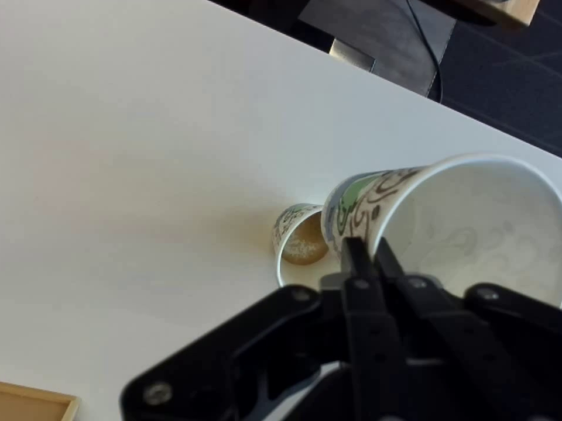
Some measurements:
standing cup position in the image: (284, 230)
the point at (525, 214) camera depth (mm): 178
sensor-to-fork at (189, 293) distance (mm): Fork not found
